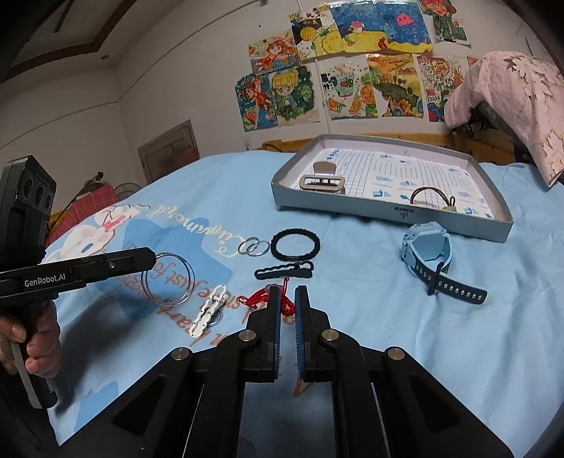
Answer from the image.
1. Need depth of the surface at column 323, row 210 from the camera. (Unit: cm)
That's 29.9 cm.
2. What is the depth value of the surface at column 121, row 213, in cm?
The camera is 36.9 cm from the surface at column 121, row 213.
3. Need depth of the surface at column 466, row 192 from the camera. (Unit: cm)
26.2 cm or so.
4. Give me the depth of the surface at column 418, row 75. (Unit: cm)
I'd estimate 70.3 cm.
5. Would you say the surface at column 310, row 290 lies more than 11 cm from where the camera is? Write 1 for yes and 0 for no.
1
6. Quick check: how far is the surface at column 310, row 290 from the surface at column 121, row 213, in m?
roughly 0.425 m
